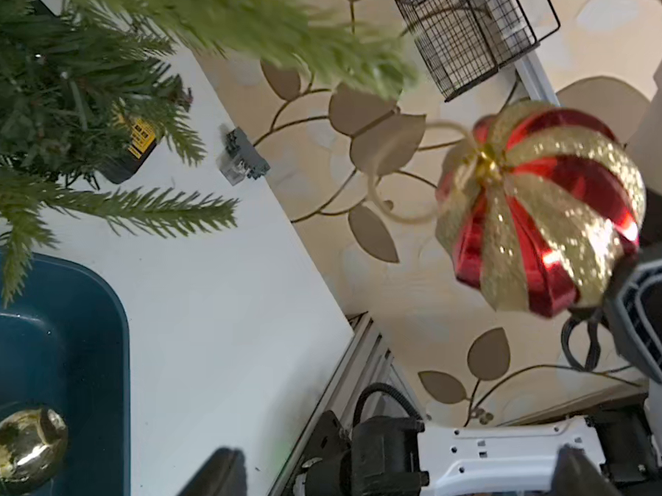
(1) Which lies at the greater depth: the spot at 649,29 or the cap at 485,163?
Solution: the spot at 649,29
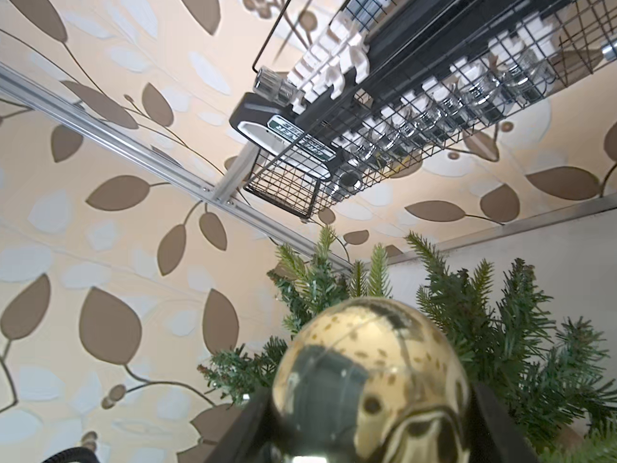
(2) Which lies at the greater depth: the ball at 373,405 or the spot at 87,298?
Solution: the spot at 87,298
